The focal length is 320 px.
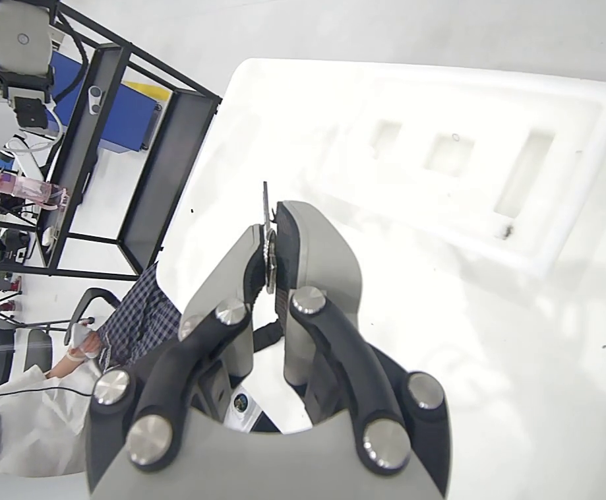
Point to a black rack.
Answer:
[131,152]

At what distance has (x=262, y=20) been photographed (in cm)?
161.6

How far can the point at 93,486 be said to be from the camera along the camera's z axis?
0.056m

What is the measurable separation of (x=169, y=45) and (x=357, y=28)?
1.768 m

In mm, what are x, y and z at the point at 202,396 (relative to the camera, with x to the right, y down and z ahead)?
(-24, 34, 74)

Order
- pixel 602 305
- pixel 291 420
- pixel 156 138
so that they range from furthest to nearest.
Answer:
1. pixel 156 138
2. pixel 291 420
3. pixel 602 305

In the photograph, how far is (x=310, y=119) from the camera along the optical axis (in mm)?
560

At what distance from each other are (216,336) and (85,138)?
4.074 feet

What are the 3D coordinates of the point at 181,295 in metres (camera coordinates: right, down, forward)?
(-0.284, 0.104, 0.714)

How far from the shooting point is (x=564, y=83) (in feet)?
1.055

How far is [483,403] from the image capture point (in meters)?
0.371

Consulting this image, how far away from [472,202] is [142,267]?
124.4 centimetres

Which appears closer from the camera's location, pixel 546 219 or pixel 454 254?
pixel 546 219

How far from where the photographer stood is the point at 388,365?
0.264 feet

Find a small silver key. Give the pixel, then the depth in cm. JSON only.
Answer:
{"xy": [267, 236], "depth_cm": 12.2}

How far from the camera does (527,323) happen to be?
1.165ft

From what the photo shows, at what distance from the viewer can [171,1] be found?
2.378m

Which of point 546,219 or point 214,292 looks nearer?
point 214,292

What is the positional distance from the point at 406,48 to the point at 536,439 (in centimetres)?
122.9
